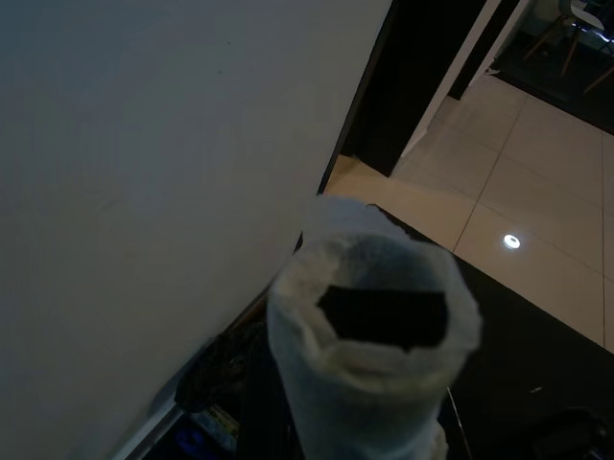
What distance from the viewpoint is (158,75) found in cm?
23.9

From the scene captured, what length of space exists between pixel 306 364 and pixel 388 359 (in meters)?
0.015

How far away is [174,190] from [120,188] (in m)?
0.058

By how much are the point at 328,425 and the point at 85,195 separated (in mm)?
235

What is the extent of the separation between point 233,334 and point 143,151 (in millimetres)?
512

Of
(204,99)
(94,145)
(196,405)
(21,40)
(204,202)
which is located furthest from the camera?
(196,405)

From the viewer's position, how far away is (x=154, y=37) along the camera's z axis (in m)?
0.221

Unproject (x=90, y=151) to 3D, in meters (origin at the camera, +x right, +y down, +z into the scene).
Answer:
(-0.129, -0.044, 0.231)

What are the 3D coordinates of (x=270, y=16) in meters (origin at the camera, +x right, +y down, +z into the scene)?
(-0.029, -0.159, 0.296)

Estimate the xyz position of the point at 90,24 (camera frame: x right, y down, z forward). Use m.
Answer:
(-0.103, -0.096, 0.186)

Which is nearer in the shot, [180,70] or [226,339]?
[180,70]

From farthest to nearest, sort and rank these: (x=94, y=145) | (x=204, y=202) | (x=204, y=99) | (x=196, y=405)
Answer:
(x=196, y=405) > (x=204, y=202) > (x=204, y=99) > (x=94, y=145)

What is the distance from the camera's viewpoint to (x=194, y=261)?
440mm

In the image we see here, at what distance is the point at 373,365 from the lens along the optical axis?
0.068 metres

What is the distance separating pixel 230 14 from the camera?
0.851ft

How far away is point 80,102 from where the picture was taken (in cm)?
20.6

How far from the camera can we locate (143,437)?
66.2cm

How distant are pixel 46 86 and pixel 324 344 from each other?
0.193 metres

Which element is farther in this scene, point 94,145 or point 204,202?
point 204,202

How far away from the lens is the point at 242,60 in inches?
11.80

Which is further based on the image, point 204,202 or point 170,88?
point 204,202

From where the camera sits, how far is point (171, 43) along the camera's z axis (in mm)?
233

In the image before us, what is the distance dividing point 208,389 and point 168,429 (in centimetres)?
16.5
